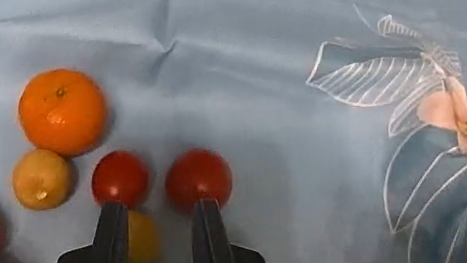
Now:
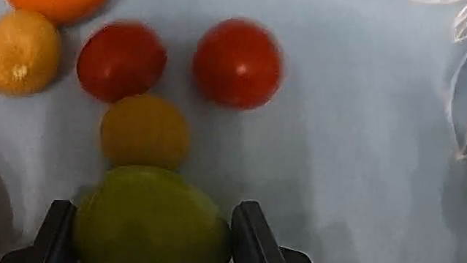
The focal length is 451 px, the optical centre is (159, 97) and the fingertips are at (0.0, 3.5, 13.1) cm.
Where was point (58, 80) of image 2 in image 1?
[69, 198]
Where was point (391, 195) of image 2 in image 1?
out of view
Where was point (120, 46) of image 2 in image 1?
[115, 167]
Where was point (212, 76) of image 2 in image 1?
[179, 195]
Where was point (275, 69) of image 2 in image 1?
[227, 185]
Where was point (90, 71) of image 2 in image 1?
[94, 187]
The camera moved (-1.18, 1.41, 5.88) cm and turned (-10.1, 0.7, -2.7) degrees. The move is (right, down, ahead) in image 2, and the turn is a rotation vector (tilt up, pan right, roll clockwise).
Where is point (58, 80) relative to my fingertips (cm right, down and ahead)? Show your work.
Match in image 1: (69, 198)
Lens distortion: too large to triangulate
Estimated depth ≈ 14.9 cm
Right of the camera = (x - centre x) * depth / focal length = (58 - 159) * 14.9 / 451 = -3.3 cm
Down from the camera = (y - centre y) * depth / focal length = (80 - 97) * 14.9 / 451 = -0.6 cm
Offset = (right, down, depth) - fingertips = (-3.3, -0.6, 14.9) - (0.0, 3.5, 13.1) = (-3.3, -4.1, 1.8) cm
Would closing now pinch that exact spot? no
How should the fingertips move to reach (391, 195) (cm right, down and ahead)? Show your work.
Match in image 1: out of view, so can't triangulate
Estimated depth ≈ 15.6 cm
Right of the camera ≈ 9.0 cm
Down from the camera ≈ 3.8 cm
Offset = (right, down, depth) - fingertips = (9.0, 3.8, 15.6) - (0.0, 3.5, 13.1) = (9.0, 0.3, 2.5) cm
Would closing now pinch that exact spot? no
